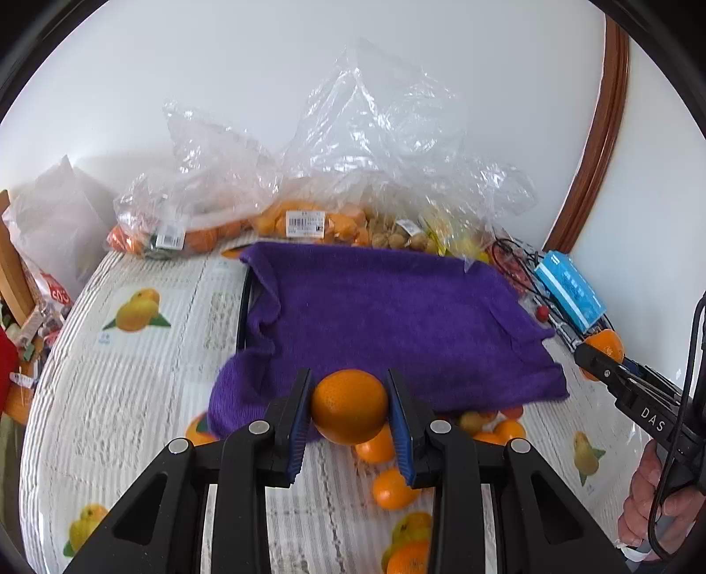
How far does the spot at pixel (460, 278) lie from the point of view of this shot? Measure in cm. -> 36.8 centimeters
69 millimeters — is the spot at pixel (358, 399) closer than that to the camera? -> no
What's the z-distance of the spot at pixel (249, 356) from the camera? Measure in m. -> 0.193 meters
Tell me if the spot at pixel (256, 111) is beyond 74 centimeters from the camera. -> no
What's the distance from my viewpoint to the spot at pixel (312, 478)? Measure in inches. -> 6.5 inches
